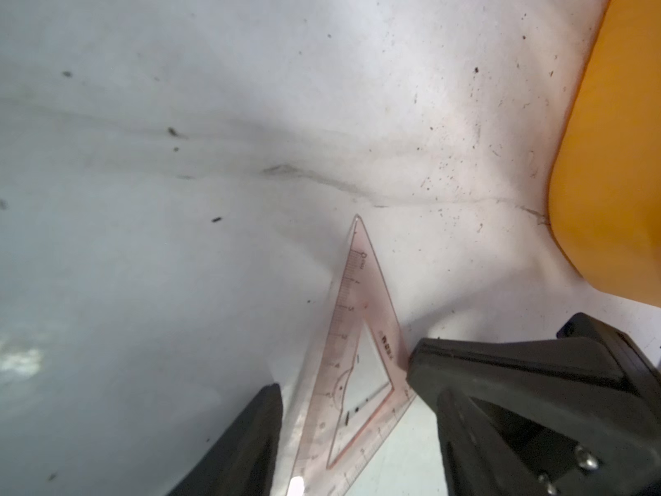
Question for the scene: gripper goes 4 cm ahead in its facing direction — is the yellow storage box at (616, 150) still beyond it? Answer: Yep
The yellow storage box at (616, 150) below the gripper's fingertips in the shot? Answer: Nope
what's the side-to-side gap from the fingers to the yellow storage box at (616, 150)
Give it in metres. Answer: 0.141 to the right
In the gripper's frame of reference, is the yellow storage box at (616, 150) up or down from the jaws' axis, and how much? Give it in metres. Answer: 0.062 up
